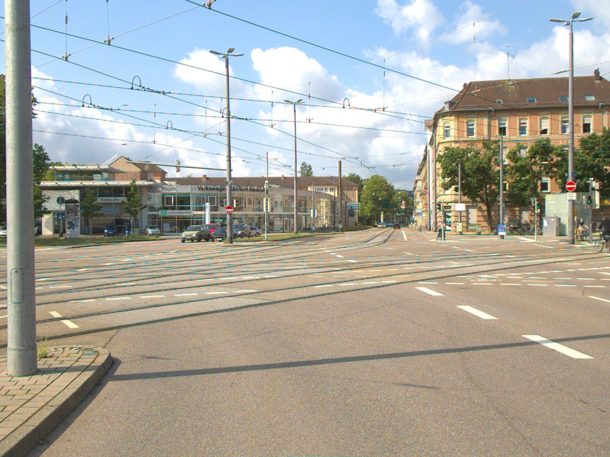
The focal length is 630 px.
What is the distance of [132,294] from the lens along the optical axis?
14.2 metres

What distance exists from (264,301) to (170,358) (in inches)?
212

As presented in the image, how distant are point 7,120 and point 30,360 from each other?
6635cm

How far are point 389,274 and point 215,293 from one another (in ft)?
22.4

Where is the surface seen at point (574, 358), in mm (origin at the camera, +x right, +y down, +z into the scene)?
(3306, 1521, 7815)

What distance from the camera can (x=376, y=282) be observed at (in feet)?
54.3

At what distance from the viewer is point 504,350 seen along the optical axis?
8.28 metres

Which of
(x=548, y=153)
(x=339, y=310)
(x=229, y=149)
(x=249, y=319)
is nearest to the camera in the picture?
(x=249, y=319)

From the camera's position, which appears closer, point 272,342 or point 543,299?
point 272,342

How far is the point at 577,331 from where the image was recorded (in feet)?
32.1

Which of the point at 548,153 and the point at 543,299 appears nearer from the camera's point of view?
the point at 543,299

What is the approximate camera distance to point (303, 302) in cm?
1256

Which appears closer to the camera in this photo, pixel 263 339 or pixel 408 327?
pixel 263 339

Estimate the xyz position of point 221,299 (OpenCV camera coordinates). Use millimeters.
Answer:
(-1726, 1392, 12883)

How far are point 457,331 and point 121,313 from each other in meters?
5.64

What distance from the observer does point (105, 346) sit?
286 inches

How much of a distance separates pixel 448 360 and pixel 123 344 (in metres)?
3.87

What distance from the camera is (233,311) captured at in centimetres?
1118

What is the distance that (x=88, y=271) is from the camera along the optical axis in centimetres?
2105

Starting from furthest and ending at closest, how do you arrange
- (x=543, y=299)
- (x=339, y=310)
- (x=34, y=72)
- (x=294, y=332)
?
(x=543, y=299) → (x=339, y=310) → (x=294, y=332) → (x=34, y=72)

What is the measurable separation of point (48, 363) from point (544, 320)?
8.01 metres

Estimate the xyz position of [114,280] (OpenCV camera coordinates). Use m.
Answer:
(-5.43, 1.41, 17.79)

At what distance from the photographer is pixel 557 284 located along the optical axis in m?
16.7
